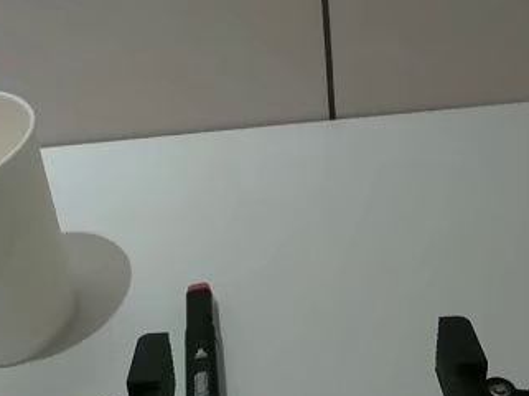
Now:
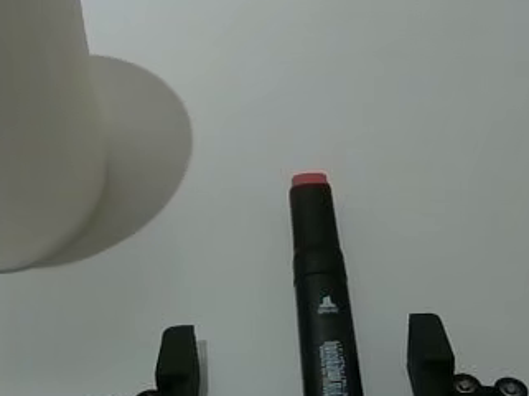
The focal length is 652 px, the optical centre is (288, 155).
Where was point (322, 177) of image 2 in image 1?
[205, 285]
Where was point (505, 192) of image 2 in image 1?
[325, 280]
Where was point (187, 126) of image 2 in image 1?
[126, 266]
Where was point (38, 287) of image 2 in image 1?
[30, 371]
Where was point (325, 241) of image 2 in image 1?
[202, 317]
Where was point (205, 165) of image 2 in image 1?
[136, 288]
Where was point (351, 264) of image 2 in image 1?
[225, 334]
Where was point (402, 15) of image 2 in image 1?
[270, 181]
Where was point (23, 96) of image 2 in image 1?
[17, 243]
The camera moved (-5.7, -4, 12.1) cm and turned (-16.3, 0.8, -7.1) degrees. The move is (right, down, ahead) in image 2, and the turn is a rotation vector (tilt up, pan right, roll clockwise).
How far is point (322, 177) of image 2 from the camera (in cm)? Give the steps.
Same point in image 1: (205, 285)
Lens distortion: small
With the camera's turn undone = (205, 285) rotated by (16.3, -0.8, 7.1) degrees = (193, 87)
Disparity in x = 193 - 322 = -129 px
Pixels from centre = 193 - 288 = -95 px
Depth = (focal length * move right - pixels from centre * move ahead) / disparity = (652 * (-5.7) - (-95) * 12.1) / (-129) = (-3716.4 - (-1149.5)) / (-129) = -2566.9 / (-129) = 19.9 cm
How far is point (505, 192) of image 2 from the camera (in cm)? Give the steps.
Same point in image 1: (325, 280)
Lens distortion: small
With the camera's turn undone = (325, 280) rotated by (16.3, -0.8, 7.1) degrees = (311, 96)
Disparity in x = 311 - 505 = -194 px
Pixels from centre = 311 - 288 = 23 px
Depth = (focal length * move right - pixels from centre * move ahead) / disparity = (652 * (-5.7) - 23 * 12.1) / (-194) = (-3716.4 - 278.3) / (-194) = -3994.7 / (-194) = 20.6 cm
